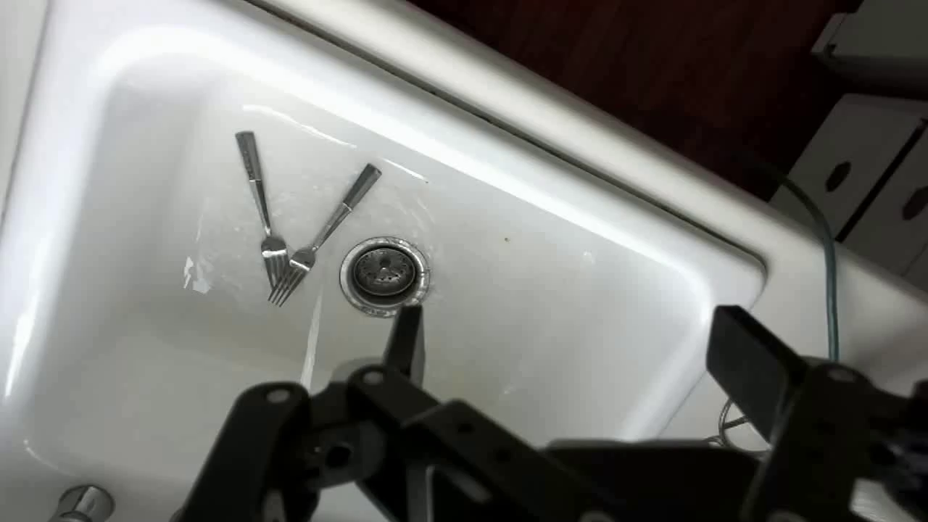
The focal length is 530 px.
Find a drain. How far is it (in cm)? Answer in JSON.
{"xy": [385, 269], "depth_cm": 68.3}
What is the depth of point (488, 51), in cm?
43.7
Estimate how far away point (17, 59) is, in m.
0.36
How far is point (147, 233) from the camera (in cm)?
57.2
